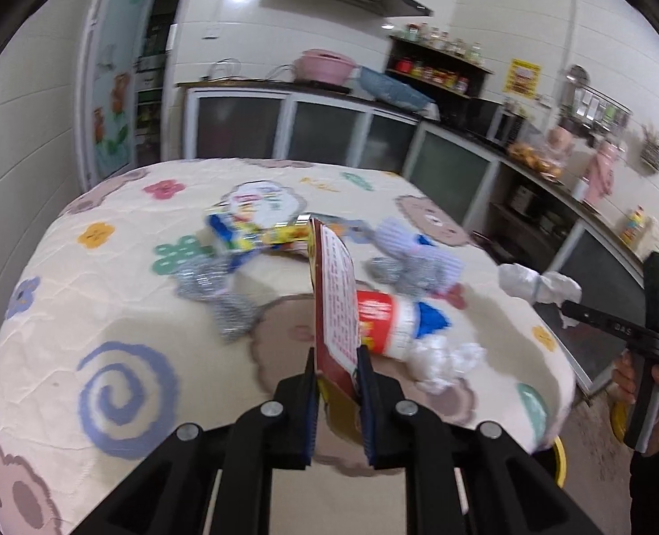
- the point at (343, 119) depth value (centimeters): 137.1
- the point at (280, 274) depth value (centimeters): 32.5
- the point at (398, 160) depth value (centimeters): 173.8
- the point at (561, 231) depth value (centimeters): 106.8
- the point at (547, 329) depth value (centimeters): 37.8
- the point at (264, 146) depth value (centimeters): 130.8
